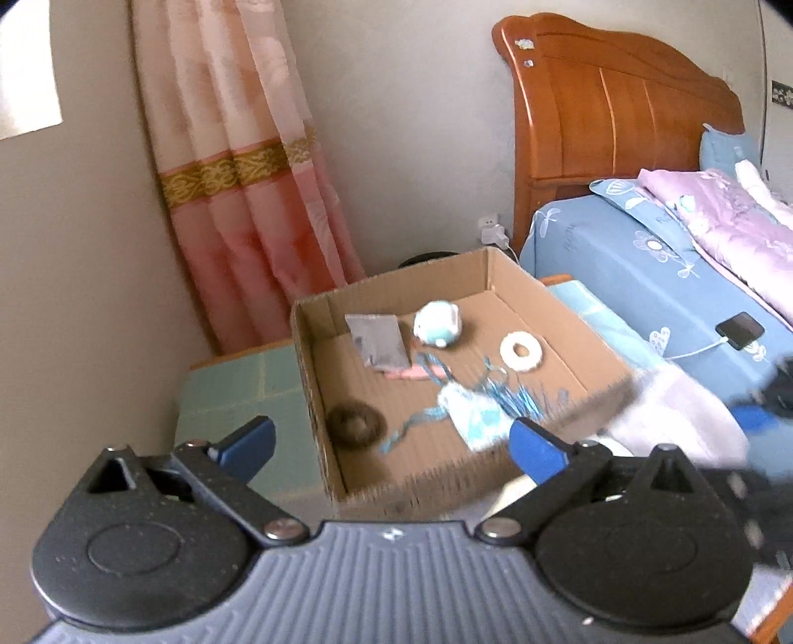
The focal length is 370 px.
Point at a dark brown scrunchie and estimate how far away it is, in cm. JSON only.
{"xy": [355, 425], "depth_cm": 32.2}
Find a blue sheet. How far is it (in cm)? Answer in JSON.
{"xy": [644, 268], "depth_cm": 71.7}
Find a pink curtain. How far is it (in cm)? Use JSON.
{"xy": [238, 174], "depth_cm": 55.8}
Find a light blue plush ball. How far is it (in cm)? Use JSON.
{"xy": [438, 324], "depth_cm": 37.4}
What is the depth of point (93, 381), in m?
0.262
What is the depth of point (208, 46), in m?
0.411
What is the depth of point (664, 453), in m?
0.077
